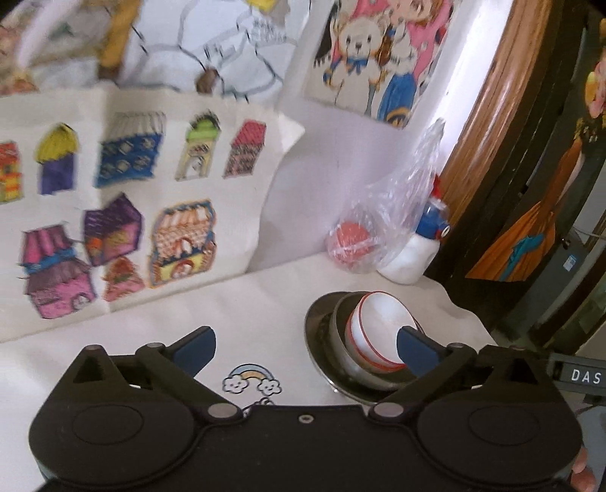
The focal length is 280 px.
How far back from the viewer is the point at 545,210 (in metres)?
0.708

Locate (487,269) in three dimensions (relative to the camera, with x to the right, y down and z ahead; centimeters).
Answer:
(61.5, 2.8, 81.4)

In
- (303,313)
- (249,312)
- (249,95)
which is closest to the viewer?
(249,95)

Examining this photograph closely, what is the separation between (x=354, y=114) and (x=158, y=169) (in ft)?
0.806

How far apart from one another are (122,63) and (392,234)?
380 millimetres

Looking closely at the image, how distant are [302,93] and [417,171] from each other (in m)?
0.187

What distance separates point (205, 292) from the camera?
33.2 centimetres

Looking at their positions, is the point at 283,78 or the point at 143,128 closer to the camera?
the point at 143,128

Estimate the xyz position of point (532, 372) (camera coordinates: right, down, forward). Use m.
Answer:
(0.073, 0.036, 0.064)

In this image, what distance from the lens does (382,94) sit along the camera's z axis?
0.330 m

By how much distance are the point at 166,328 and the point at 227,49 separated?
27.7 centimetres

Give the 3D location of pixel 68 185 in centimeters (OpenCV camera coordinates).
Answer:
(-18.2, -5.8, 15.5)

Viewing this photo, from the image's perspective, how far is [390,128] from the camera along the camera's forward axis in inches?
15.53

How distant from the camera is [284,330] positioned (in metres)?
0.331

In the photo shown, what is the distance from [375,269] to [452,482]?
1.476 ft

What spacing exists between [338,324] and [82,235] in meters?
0.260

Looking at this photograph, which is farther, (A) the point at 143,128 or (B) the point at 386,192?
(B) the point at 386,192

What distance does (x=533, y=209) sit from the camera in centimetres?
67.6

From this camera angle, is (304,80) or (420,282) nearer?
(304,80)

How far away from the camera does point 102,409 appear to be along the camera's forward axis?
48 mm

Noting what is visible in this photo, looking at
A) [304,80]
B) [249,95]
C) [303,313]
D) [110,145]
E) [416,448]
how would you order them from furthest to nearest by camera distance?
[303,313], [304,80], [249,95], [110,145], [416,448]

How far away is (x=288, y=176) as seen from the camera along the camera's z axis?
32.9 centimetres

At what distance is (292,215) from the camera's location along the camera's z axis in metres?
0.381
